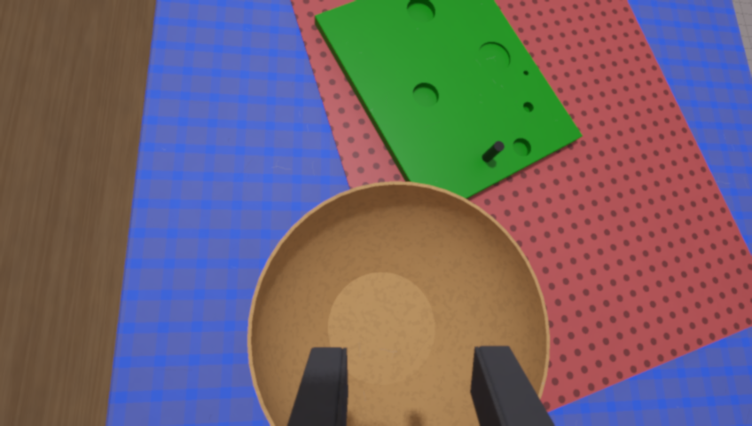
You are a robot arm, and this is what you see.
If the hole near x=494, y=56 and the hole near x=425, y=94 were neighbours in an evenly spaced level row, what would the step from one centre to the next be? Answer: 7.9 centimetres
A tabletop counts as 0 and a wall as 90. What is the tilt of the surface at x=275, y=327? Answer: 62 degrees
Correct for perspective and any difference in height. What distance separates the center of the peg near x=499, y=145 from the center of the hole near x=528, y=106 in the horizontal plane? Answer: 6.6 centimetres
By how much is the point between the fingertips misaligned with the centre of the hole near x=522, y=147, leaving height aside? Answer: 22.1 centimetres
